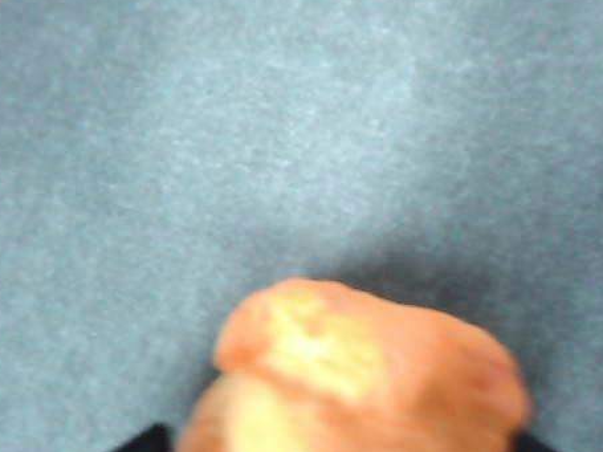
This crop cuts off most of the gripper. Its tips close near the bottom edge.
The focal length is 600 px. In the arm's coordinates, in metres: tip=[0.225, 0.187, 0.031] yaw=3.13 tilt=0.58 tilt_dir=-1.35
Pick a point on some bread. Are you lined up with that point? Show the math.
Bread: pixel (346, 381)
Spot straight below the gripper: (334, 441)
Offset right in the image ~ 0.005 m
Offset up in the image ~ 0.011 m
Image right, in the arm's axes = (cos(yaw), sin(yaw)) = (cos(3.13), sin(3.13)) = (-1.000, 0.012)
Image up, in the arm's axes = (-sin(yaw), cos(yaw)) = (-0.012, -1.000)
Move = offset right * image right + offset up * image up = 0.005 * (-1.000, 0.012) + 0.011 * (-0.012, -1.000) = (-0.005, -0.011) m
New position = tip + move = (0.225, 0.187) + (-0.005, -0.011) = (0.220, 0.176) m
Length of the move = sqrt((-0.005)**2 + (-0.011)**2) = 0.012 m
Lined up (within 0.02 m)? 0.012 < 0.02, so yes
